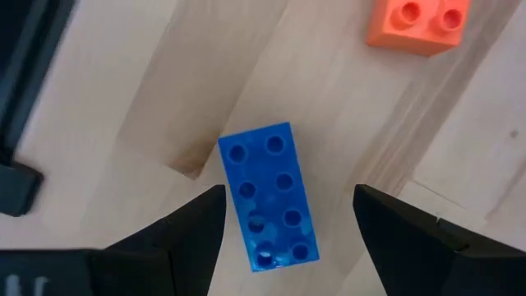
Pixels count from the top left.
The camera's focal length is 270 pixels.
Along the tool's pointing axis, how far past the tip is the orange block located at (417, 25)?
Roughly 25 mm.
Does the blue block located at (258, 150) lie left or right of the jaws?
Confirmed: left.
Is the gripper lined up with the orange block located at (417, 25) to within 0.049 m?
No.
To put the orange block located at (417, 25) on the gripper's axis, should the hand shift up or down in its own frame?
To aim directly at the orange block located at (417, 25), the end effector must shift, in its own frame, up.
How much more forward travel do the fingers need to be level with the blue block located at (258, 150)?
The blue block located at (258, 150) is 12 mm ahead.
